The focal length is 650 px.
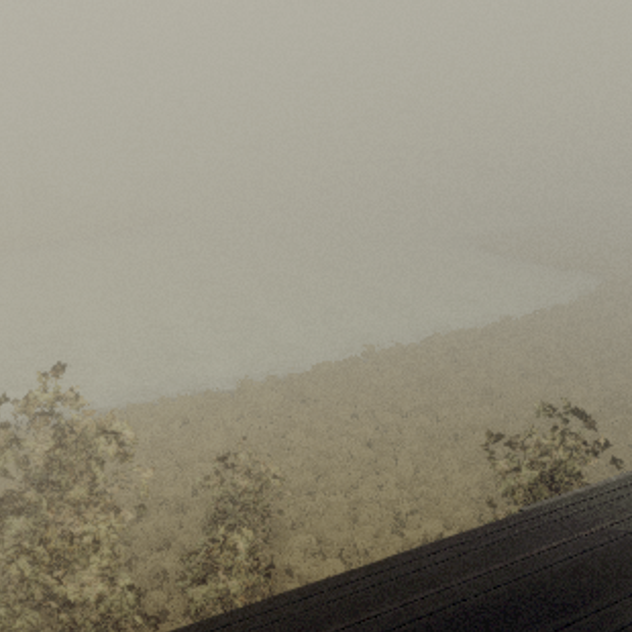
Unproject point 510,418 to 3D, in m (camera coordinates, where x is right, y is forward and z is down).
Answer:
(7.70, 25.16, 4.09)

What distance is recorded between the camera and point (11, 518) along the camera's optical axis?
13.0m

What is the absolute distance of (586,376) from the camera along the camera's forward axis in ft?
96.5

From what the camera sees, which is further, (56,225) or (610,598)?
(56,225)

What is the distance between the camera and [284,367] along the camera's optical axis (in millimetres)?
30913

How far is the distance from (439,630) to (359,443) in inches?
613

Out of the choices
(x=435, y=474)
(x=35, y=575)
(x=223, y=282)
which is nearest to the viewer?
(x=35, y=575)

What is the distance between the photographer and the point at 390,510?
62.1 feet

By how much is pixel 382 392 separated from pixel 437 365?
4065 mm

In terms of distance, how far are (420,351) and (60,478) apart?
68.7 ft

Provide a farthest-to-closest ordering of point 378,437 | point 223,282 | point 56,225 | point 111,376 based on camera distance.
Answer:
point 56,225, point 223,282, point 111,376, point 378,437

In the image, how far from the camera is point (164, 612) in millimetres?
15018

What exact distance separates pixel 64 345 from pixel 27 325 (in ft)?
14.5

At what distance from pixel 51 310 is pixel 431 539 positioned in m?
29.3

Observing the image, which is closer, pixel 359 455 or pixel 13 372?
pixel 359 455

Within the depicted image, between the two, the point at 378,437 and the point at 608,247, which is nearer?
the point at 378,437
